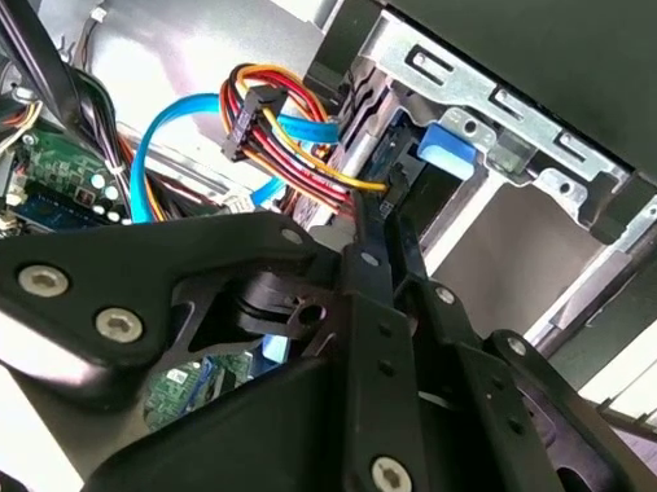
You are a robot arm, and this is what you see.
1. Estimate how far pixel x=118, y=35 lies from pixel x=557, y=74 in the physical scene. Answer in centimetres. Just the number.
24.3
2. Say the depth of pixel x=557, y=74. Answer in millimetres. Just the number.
124
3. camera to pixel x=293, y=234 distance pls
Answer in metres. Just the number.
0.112
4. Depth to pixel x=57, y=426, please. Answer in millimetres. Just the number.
64
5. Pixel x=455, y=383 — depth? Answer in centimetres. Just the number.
9.4
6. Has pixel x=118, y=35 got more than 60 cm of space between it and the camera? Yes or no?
No.
